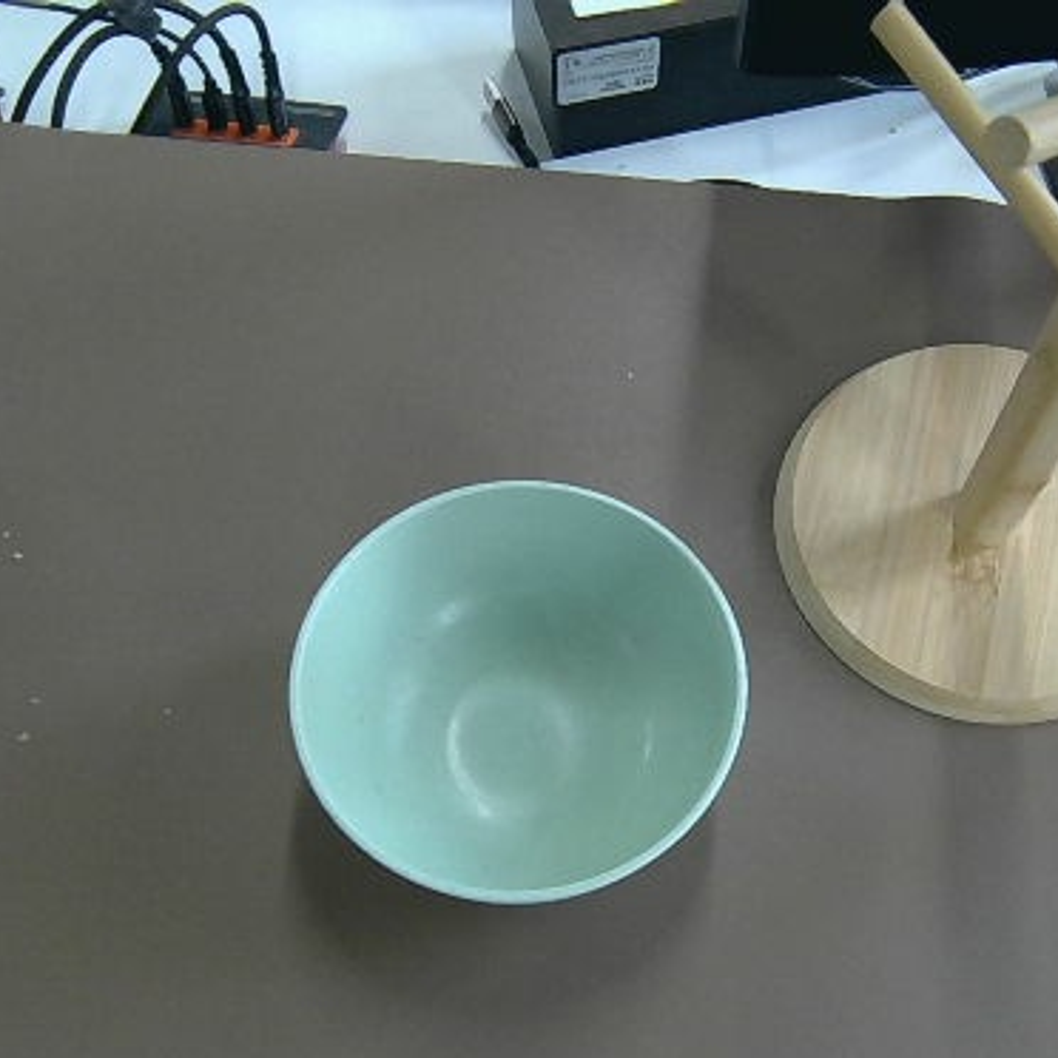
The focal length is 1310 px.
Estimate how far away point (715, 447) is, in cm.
48.7
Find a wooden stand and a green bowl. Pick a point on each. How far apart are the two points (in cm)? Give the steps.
Wooden stand: at (979, 519), depth ≈ 44.8 cm
Green bowl: at (519, 698), depth ≈ 43.2 cm
Difference in the image plane ≈ 16.7 cm
Depth difference = 44.8 − 43.2 = 1.6 cm
Straight-line distance = √(difference in the image plane² + depth difference²) = √(16.7² + 1.6²) = 16.8 cm
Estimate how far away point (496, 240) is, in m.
0.518
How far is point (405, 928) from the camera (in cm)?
41.4
